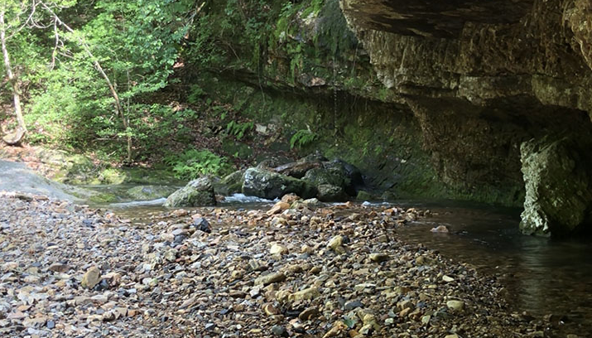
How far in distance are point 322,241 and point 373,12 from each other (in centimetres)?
367

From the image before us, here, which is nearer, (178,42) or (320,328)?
(320,328)

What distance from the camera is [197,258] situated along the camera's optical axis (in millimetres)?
7498

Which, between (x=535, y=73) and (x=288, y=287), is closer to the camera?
(x=288, y=287)

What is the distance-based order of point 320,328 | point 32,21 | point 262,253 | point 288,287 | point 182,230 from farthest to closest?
point 32,21 > point 182,230 > point 262,253 > point 288,287 > point 320,328

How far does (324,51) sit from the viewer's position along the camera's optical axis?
16425 mm

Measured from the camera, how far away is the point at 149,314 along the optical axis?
5796 mm

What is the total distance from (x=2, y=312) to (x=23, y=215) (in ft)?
16.7

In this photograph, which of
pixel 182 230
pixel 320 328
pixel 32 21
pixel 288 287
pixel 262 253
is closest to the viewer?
pixel 320 328

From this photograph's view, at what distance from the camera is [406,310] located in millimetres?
5367

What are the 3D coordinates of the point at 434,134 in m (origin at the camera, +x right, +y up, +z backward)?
(3.17, 0.79, -12.98)

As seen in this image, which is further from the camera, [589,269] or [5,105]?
[5,105]

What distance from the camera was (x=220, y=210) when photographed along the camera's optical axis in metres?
11.6

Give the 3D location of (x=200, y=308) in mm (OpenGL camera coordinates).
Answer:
(-961, -1411, -5874)

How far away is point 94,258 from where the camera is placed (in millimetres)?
7611

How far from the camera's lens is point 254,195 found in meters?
13.9

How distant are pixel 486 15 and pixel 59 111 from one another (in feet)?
46.8

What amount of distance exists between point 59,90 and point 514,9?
14.4 meters

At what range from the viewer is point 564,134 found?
10.1m

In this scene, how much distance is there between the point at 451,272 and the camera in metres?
6.64

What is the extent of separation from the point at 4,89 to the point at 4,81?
0.28 meters

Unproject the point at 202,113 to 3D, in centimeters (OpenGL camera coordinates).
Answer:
(-344, 207, -2119)

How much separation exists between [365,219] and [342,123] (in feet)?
25.5
